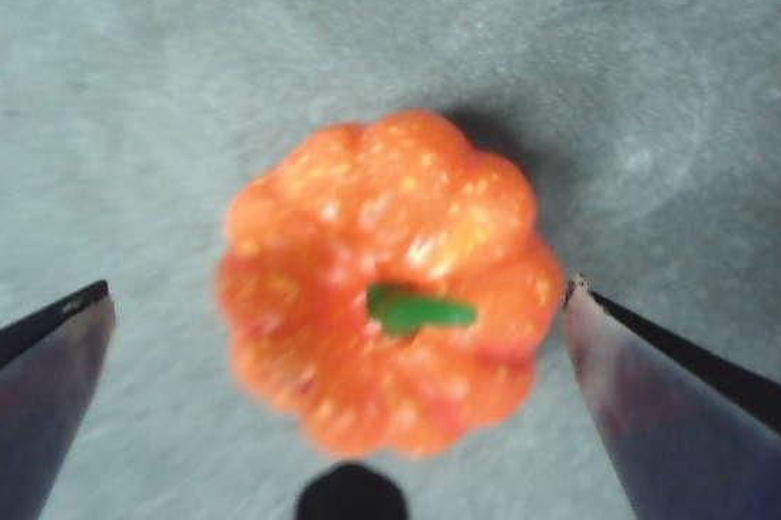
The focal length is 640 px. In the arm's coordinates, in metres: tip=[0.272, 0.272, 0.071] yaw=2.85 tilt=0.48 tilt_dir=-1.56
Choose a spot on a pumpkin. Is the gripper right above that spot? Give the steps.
Pumpkin: pixel (390, 281)
Going straight down, the gripper lands at: (347, 293)
Offset right in the picture ≈ 0.010 m
Offset up in the picture ≈ 0.003 m
Picture right, in the arm's axes = (cos(yaw), sin(yaw)) = (cos(2.85), sin(2.85)) = (-0.958, 0.287)
Picture up, in the arm's axes = (-sin(yaw), cos(yaw)) = (-0.287, -0.958)
Move = offset right × picture right + offset up × picture up = 0.010 × (-0.958, 0.287) + 0.003 × (-0.287, -0.958) = (-0.010, 0.000) m
Target = tip + move = (0.272, 0.272) + (-0.010, 0.000) = (0.262, 0.272) m
Length of the move = √((-0.010)² + 0.000²) = 0.010 m
Lined up (within 0.02 m)? 0.010 < 0.02, so yes
